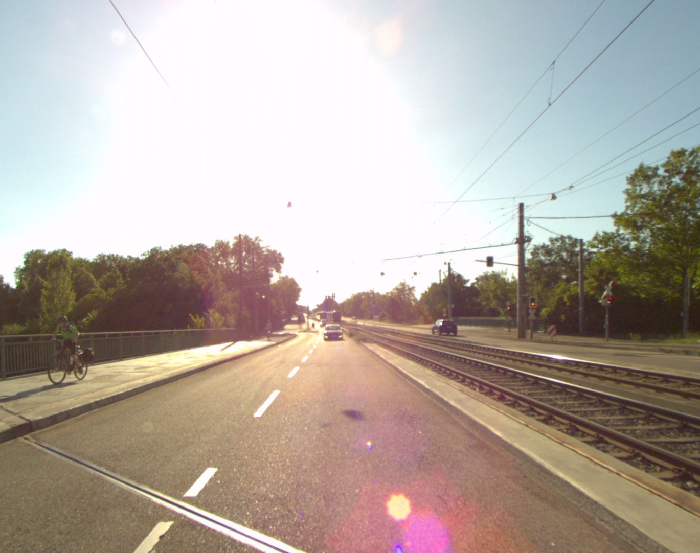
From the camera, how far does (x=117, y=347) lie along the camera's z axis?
19.2 metres

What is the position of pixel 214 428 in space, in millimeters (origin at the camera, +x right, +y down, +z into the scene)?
(-2267, 2525, 7408)

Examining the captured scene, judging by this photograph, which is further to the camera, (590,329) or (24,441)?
(590,329)

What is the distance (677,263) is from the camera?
36.8m

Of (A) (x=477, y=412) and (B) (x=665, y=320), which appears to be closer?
(A) (x=477, y=412)

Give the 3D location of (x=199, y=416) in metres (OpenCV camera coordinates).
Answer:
(-2.83, 2.63, 8.32)

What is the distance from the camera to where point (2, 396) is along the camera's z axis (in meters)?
9.96

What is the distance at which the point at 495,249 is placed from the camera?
38.3m

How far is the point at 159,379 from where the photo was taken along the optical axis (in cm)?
1284

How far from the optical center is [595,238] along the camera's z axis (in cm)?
4324

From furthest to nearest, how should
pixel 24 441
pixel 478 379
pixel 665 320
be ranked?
1. pixel 665 320
2. pixel 478 379
3. pixel 24 441

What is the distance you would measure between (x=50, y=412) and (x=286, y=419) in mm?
4401

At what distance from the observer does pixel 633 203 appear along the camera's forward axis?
4051cm

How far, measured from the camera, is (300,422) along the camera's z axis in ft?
24.9

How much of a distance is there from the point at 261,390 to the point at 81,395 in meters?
4.12

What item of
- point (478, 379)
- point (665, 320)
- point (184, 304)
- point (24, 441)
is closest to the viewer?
point (24, 441)

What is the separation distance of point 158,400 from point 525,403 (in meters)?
8.06

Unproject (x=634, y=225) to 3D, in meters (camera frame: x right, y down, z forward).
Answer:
(22.27, -3.83, 38.32)

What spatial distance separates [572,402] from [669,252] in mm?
38113

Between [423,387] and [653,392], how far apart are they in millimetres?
5165

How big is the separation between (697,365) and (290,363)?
15.9m

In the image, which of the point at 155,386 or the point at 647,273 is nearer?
the point at 155,386

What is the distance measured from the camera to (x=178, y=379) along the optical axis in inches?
525
